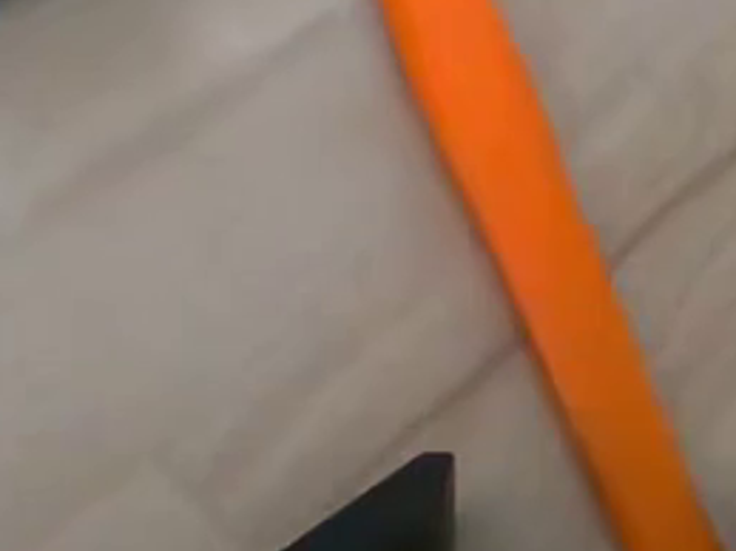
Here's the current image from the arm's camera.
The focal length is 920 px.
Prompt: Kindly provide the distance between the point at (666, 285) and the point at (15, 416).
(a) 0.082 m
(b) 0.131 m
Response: a

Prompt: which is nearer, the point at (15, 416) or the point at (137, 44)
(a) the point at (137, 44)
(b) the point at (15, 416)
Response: b

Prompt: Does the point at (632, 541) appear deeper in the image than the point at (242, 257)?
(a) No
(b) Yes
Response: a

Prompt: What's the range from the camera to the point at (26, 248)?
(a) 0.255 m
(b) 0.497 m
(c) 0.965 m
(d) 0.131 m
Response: d

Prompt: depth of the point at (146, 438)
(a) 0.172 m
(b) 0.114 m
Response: b

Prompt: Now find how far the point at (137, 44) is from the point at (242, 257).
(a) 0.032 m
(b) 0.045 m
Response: b

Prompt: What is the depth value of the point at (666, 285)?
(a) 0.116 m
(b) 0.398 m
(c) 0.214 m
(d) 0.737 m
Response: a

